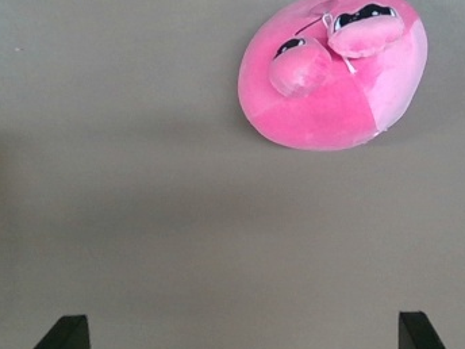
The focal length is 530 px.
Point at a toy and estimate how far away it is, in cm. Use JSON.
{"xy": [333, 68], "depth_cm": 42.6}
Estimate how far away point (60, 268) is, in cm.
63.3
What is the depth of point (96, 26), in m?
0.584
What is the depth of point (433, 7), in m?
0.561
